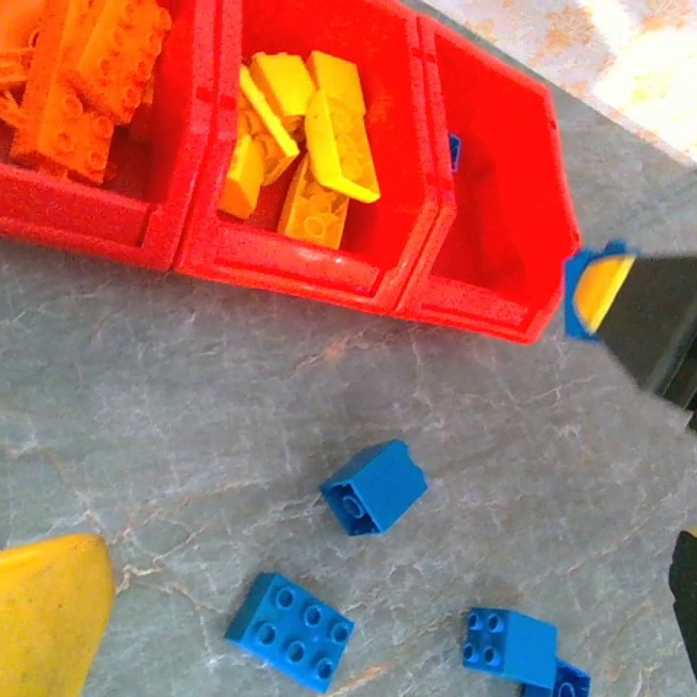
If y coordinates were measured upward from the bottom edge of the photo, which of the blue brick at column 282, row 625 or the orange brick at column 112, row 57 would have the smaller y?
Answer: the blue brick
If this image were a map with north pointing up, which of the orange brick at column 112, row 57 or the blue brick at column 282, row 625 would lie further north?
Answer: the orange brick
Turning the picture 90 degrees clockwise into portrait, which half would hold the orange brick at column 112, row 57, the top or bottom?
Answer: top
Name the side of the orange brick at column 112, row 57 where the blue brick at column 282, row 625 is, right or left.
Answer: right
